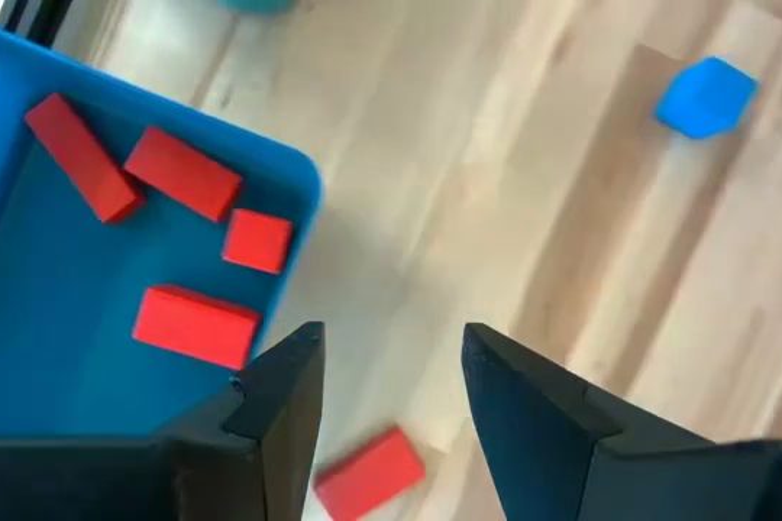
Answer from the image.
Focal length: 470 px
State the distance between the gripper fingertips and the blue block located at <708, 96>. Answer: 256 millimeters.
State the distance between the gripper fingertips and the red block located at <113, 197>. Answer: 216 millimeters.
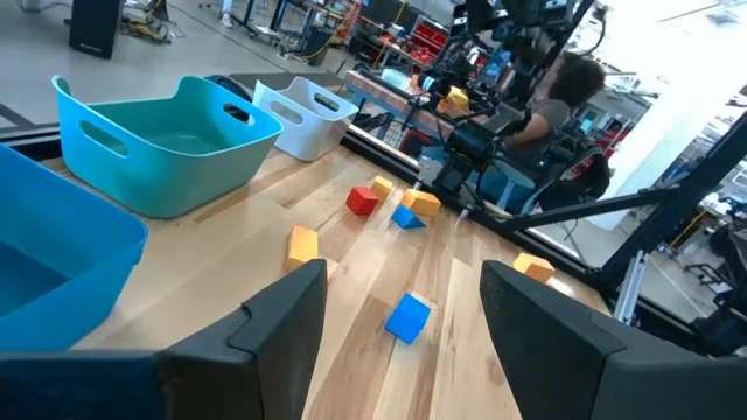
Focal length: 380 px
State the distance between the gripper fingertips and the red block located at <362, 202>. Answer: 425 millimeters.
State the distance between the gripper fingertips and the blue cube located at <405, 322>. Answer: 263 millimeters.
